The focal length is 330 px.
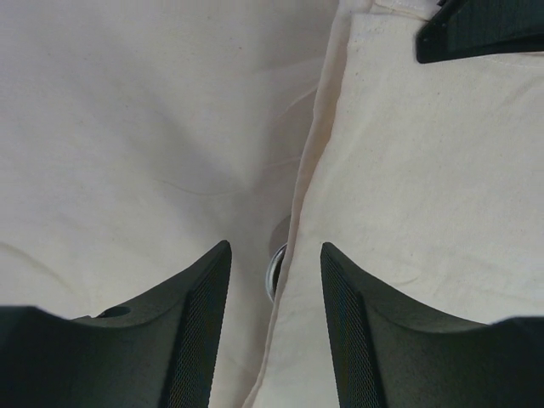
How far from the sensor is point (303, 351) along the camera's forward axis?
0.733 ft

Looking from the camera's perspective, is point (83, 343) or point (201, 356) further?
point (201, 356)

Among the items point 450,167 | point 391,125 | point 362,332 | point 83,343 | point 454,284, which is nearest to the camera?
point 83,343

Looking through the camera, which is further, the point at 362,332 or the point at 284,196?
the point at 284,196

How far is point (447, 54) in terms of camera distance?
0.463 feet

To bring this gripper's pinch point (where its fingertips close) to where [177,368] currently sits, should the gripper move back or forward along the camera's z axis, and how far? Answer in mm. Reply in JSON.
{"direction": "back", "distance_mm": 77}

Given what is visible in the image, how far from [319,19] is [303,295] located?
0.531 ft

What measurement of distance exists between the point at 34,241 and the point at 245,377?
183 millimetres

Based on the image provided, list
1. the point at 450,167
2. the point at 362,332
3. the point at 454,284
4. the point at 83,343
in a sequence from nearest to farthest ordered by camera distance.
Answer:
the point at 83,343, the point at 362,332, the point at 450,167, the point at 454,284

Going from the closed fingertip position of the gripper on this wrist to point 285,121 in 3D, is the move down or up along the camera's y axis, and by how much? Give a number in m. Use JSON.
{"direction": "up", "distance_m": 0.072}

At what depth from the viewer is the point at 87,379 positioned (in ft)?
0.146

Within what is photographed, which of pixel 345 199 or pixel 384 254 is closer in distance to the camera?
pixel 345 199

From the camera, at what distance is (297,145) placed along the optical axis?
0.683 feet

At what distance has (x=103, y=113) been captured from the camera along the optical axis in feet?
0.607

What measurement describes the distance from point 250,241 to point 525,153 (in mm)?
179

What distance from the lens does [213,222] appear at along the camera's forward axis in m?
0.217

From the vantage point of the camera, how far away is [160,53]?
7.05 inches

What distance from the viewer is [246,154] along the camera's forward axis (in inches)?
8.08

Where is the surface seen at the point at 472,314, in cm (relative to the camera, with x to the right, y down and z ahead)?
(13.9, 7.7, 23.5)

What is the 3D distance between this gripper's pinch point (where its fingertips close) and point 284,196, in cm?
7.5

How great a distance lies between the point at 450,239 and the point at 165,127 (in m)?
0.192

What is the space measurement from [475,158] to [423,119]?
0.046 meters

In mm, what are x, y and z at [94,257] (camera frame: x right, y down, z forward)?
(-119, 33, 213)

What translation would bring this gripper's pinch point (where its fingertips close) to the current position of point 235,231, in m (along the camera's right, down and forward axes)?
(-0.027, -0.004, 0.073)

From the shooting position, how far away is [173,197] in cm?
20.8

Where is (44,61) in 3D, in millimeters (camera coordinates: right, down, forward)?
(-123, -76, 172)

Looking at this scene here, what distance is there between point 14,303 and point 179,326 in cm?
21.1
